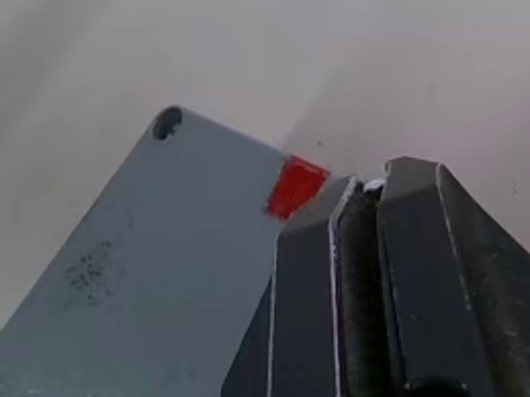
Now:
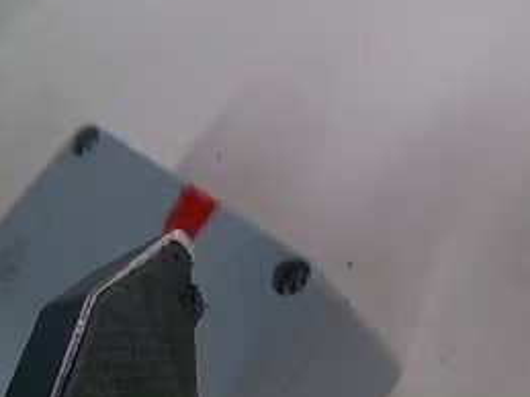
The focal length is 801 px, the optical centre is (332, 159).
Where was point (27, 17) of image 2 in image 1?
[102, 20]
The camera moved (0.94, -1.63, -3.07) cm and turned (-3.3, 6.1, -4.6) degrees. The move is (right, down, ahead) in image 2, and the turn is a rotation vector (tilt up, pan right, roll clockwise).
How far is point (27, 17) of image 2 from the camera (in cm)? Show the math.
In image 1: (102, 20)
Lens distortion: small
Without the rotation = (102, 20) rotated by (3.3, -6.1, 4.6) degrees = (17, -57)
Shift in y = -57 − 17 = -74 px
Pixels from centre = -57 − 159 = -216 px
Depth = (focal length × move down − pixels from centre × move ahead) ÷ shift = (801 × (-1.63) − (-216) × (-3.07)) ÷ (-74) = (-1305.63 − 663.12) ÷ (-74) = -1968.75 ÷ (-74) = 26.6 cm
